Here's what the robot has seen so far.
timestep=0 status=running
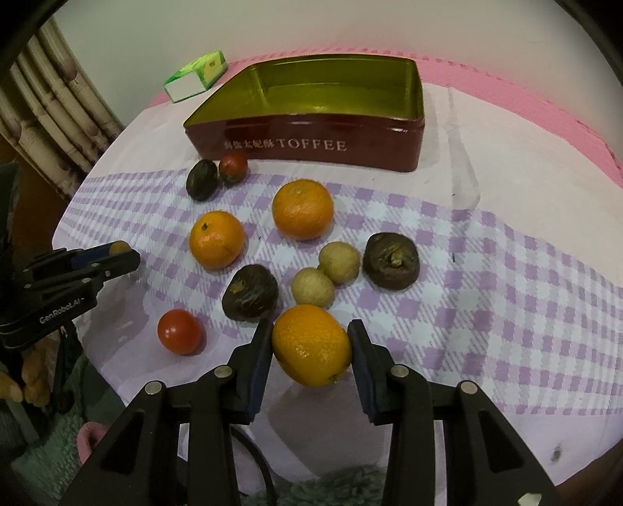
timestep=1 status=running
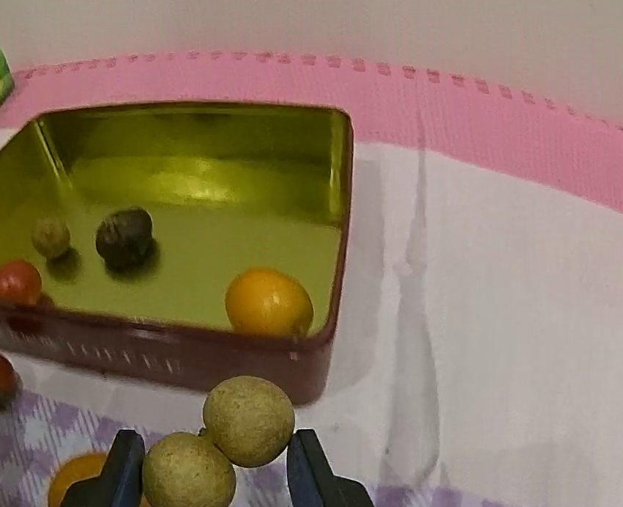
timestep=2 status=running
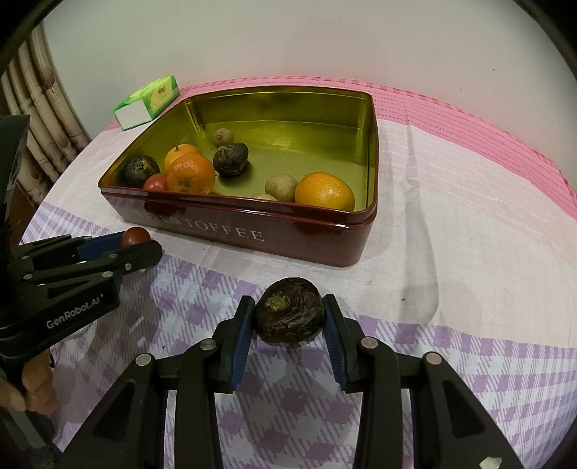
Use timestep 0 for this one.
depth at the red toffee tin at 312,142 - 18 centimetres
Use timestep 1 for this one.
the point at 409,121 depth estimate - 37 centimetres
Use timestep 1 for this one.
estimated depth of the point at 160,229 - 27 centimetres
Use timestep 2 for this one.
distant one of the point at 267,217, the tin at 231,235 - the tin at 231,235
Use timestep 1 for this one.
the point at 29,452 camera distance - 16 centimetres
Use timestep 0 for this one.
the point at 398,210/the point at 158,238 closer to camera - the point at 398,210
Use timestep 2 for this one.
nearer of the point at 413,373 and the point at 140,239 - the point at 413,373
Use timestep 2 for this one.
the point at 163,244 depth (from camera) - 16 centimetres
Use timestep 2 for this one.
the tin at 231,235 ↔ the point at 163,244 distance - 7 centimetres
